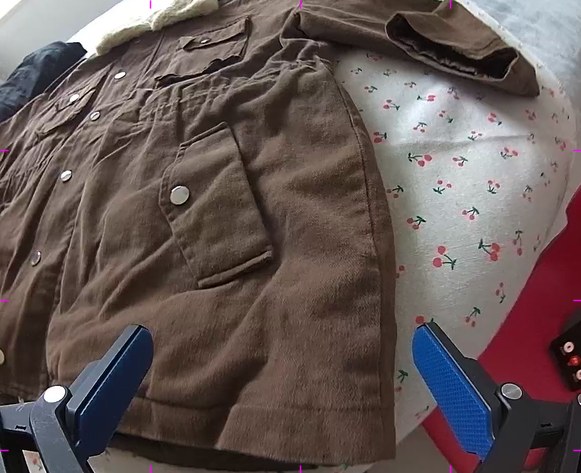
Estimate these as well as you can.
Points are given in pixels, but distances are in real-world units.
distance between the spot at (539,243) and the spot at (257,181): 20.9 centimeters
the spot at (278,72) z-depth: 26.3 centimeters
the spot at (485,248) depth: 17.1 centimeters
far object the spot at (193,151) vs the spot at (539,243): the spot at (193,151)
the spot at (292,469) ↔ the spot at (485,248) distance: 17.4 centimeters
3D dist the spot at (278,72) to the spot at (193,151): 10.8 centimeters
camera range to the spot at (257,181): 21.7 centimeters
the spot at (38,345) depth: 18.9 centimeters
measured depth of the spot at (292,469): 13.4 centimeters
